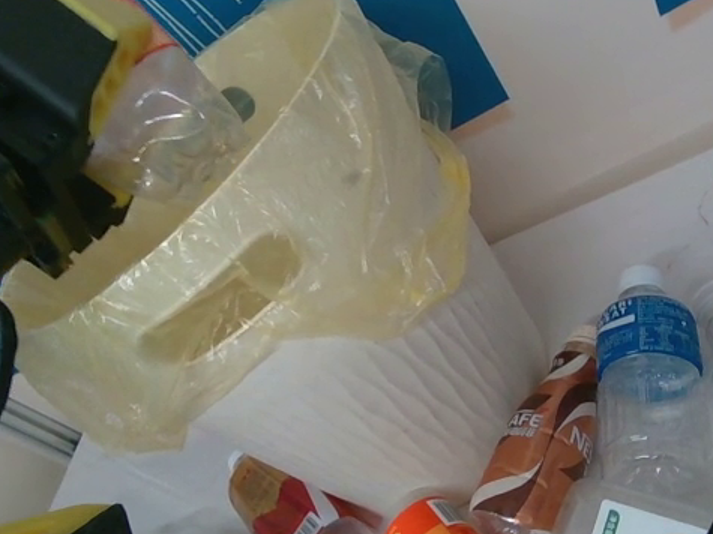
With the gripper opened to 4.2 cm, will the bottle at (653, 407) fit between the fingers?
No.

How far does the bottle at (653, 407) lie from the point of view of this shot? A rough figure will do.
35 cm.

